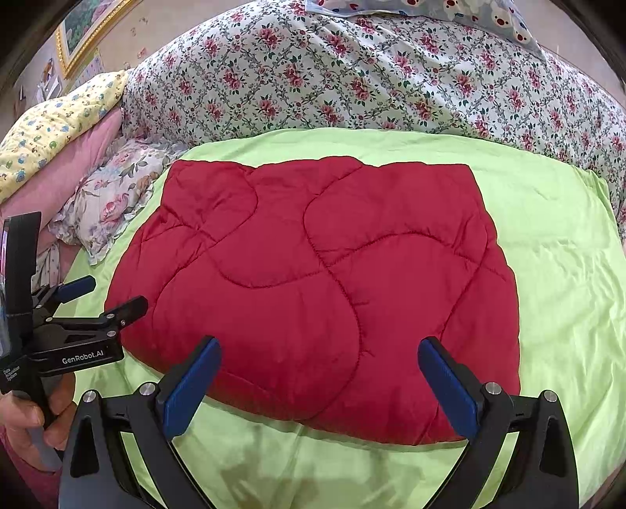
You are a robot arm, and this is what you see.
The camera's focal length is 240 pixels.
Q1. From the camera's point of view, is the spot at pixel <433, 132> or the spot at pixel <226, 179> farther away?
A. the spot at pixel <433, 132> B. the spot at pixel <226, 179>
A1. A. the spot at pixel <433, 132>

Q2. Is it the case that the spot at pixel <206, 358> is closer to the camera than the spot at pixel <491, 347>?
A. Yes B. No
A2. A. Yes

Q3. Quick one: depth of the spot at pixel <327, 173>?
A. 270 mm B. 191 mm C. 136 mm
A3. A. 270 mm

